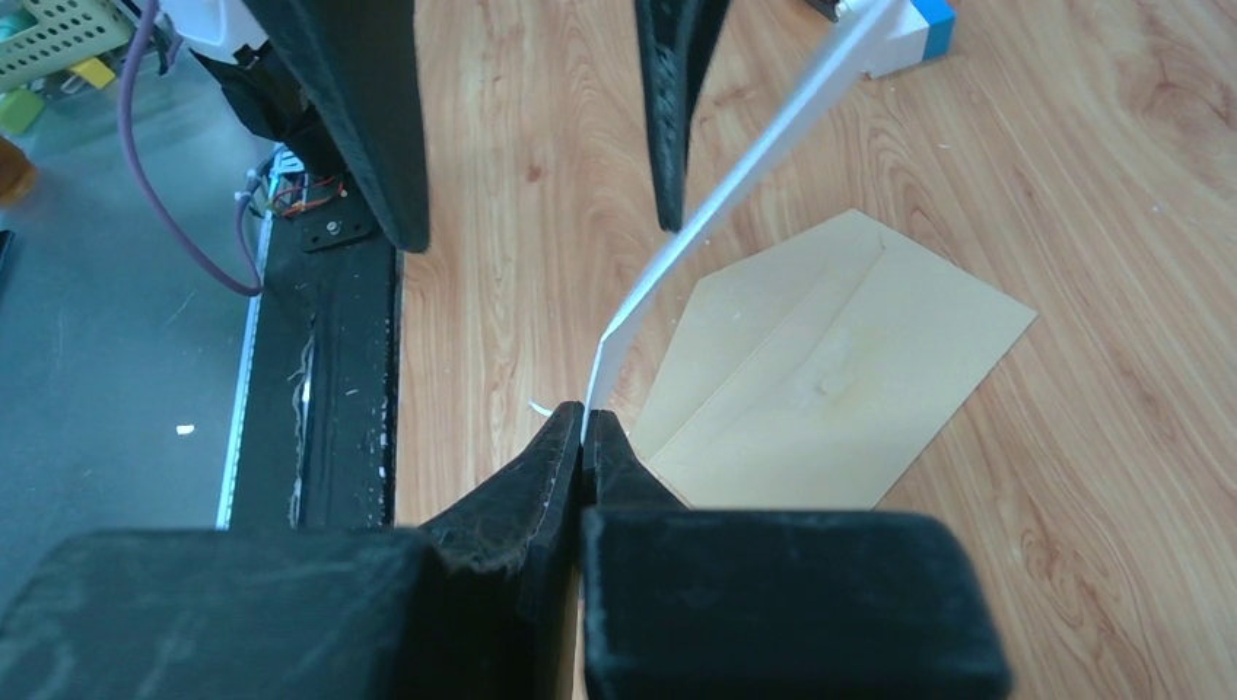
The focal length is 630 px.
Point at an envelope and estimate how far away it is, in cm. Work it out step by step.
Pixel: (843, 336)
Edge pixels: (707, 277), (917, 455)
Span in the image = √((917 − 707)² + (455 − 277)²) = 275 px
Real span ≈ 16.9 cm
Distance = focal length × real span / span in the image = 630 × 16.9 / 275 = 38.7 cm
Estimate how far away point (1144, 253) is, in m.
0.364
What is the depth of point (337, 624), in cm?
3.1
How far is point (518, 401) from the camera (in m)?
0.422
